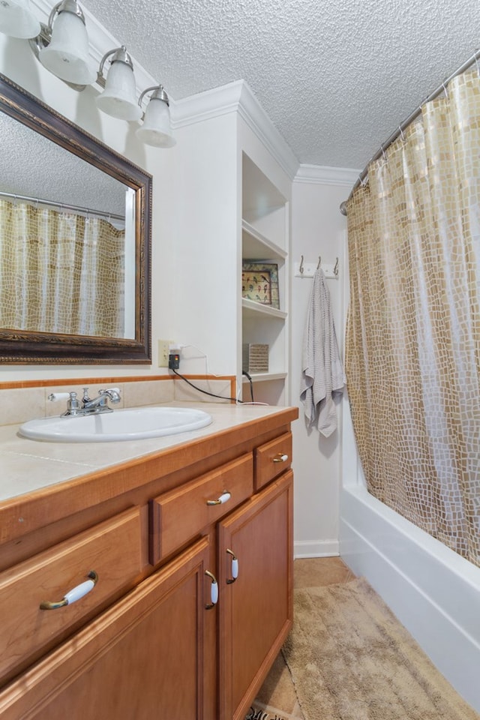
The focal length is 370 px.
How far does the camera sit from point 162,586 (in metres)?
0.70

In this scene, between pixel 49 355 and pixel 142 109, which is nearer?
pixel 49 355

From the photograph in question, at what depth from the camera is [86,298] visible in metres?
1.28

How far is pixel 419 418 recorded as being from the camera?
158cm

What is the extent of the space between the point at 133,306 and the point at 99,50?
0.90 m

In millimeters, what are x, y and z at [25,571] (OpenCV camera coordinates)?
(-263, 260, 457)

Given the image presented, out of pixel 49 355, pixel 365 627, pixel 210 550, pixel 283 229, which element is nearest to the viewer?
pixel 210 550

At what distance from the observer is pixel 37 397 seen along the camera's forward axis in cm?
109

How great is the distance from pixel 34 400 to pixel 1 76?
0.88m

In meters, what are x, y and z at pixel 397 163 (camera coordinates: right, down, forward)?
(0.68, -0.85, 1.62)

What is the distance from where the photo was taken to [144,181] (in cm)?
153

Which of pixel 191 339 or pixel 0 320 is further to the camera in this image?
pixel 191 339

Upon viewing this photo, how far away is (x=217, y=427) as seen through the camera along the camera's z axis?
37.6 inches

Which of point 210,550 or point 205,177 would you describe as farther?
point 205,177

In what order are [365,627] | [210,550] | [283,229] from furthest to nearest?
1. [283,229]
2. [365,627]
3. [210,550]

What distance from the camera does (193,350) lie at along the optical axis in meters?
1.68

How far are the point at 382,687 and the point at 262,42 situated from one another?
2.31 metres

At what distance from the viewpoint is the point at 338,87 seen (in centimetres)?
160

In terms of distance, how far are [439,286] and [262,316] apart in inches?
38.6

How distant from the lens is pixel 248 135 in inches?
68.2

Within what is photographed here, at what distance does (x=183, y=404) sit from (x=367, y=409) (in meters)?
1.02

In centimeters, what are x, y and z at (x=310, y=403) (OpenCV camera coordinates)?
(41, 25, 217)

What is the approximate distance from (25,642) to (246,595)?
68 centimetres
